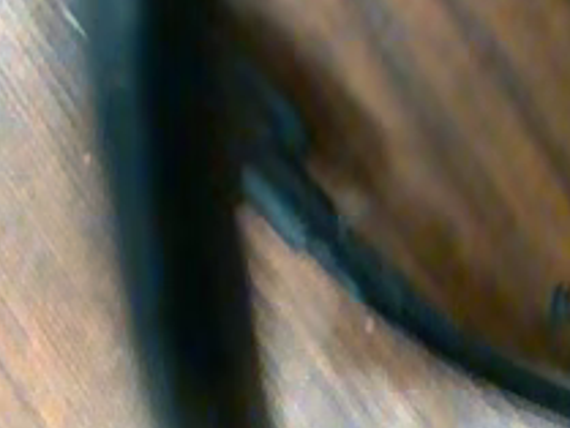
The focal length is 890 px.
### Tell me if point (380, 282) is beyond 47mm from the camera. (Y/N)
Y

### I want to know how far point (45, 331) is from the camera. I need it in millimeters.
128mm

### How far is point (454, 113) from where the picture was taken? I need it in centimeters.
10.2cm

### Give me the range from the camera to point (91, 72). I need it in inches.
4.5in

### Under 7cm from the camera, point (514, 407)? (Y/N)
N

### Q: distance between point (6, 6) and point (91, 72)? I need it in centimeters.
1.6cm

